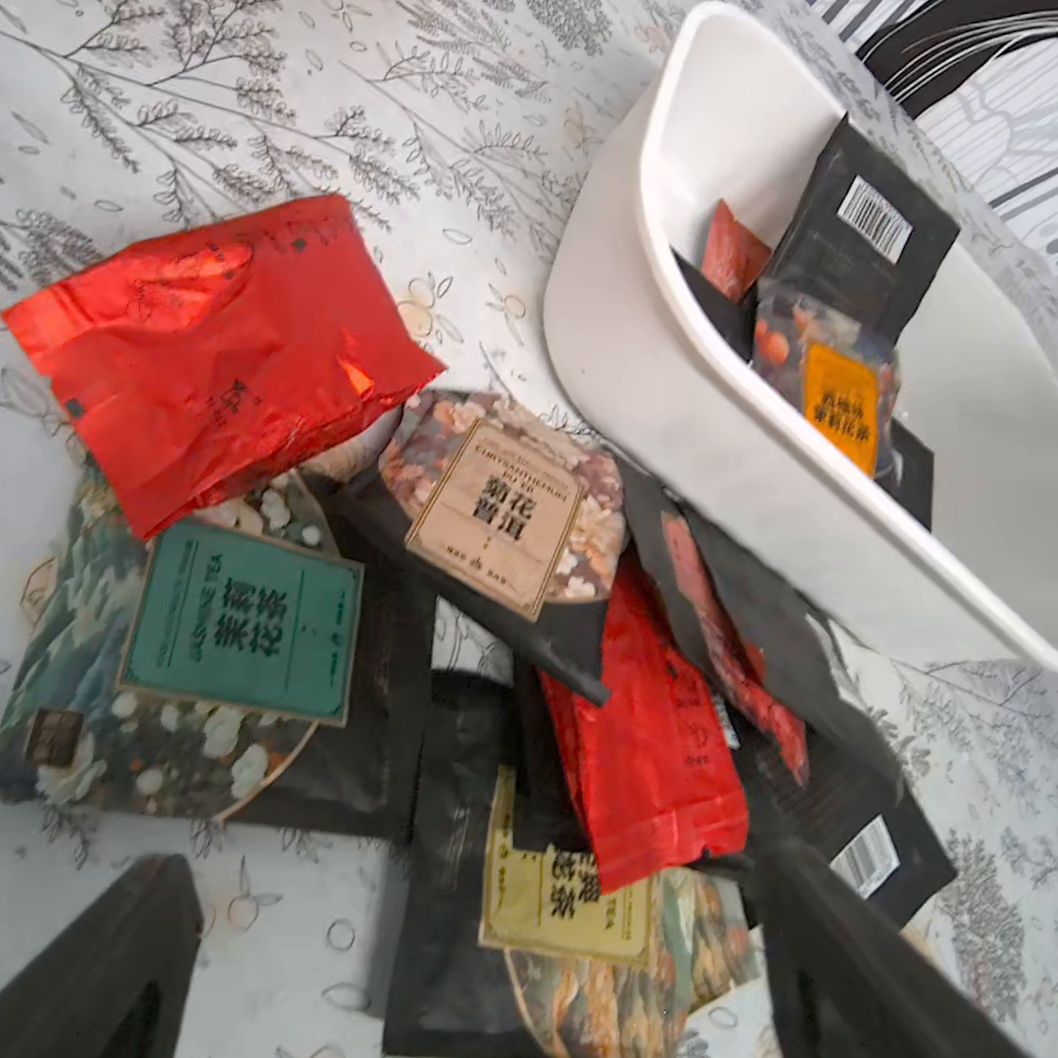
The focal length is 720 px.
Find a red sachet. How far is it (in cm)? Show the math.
Location: (226, 349)
Endpoints: (75, 426), (378, 273)
Span in pixels = √((378 − 75)² + (426 − 273)²) = 339 px
Actual span ≈ 8.1 cm
Distance from the camera = focal length × actual span ÷ span in pixels = 720 × 8.1 ÷ 339 = 17.2 cm
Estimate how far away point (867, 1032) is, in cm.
6.6
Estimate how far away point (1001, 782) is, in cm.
31.9
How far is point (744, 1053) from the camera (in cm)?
20.2
